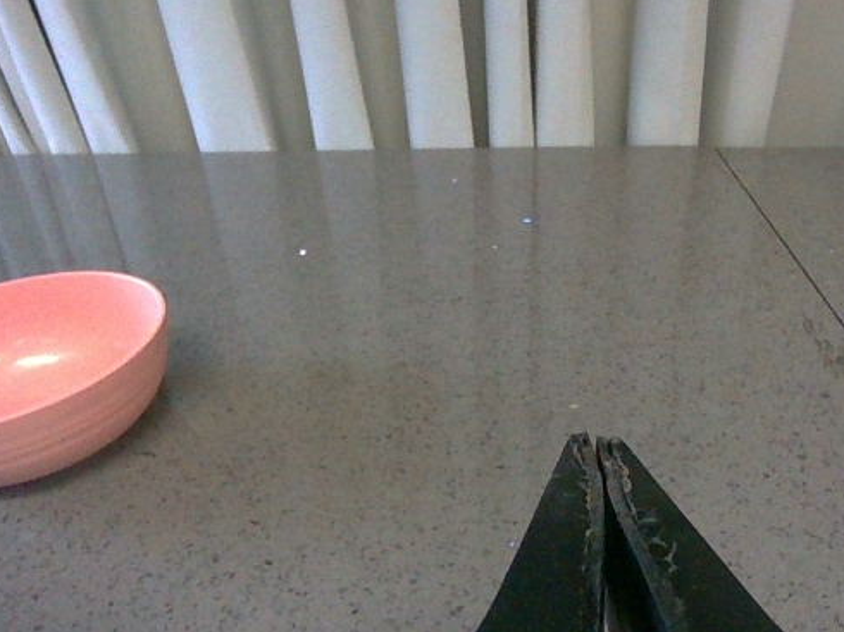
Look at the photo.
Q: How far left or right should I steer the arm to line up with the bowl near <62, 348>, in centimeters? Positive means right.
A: -26.4
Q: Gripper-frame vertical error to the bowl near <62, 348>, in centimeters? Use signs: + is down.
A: 14.8
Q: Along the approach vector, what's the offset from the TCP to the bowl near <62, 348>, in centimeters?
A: 24.2
